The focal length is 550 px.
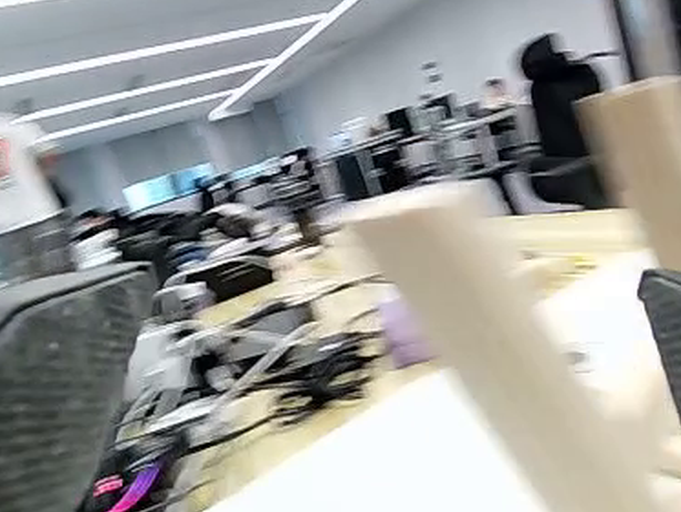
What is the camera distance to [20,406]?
0.201 ft

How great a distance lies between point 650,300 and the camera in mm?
87

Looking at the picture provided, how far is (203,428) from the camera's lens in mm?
611

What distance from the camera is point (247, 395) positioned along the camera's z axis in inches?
26.16

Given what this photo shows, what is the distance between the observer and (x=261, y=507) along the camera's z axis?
18.39 inches

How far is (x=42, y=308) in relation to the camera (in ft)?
0.218

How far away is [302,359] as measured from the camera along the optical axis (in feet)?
2.314

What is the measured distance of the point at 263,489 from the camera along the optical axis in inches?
19.34

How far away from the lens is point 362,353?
677 millimetres
